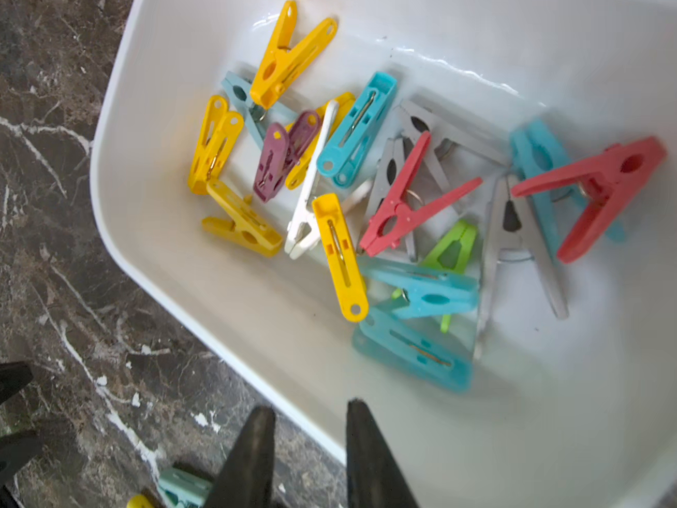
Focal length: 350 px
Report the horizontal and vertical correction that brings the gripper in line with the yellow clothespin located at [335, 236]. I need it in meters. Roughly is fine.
Right 0.01 m / up 0.01 m

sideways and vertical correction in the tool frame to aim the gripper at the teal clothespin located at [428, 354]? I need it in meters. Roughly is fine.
Right 0.05 m / down 0.03 m

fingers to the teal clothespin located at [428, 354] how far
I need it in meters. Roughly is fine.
0.08 m

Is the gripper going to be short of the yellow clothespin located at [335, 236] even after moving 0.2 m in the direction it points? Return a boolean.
False

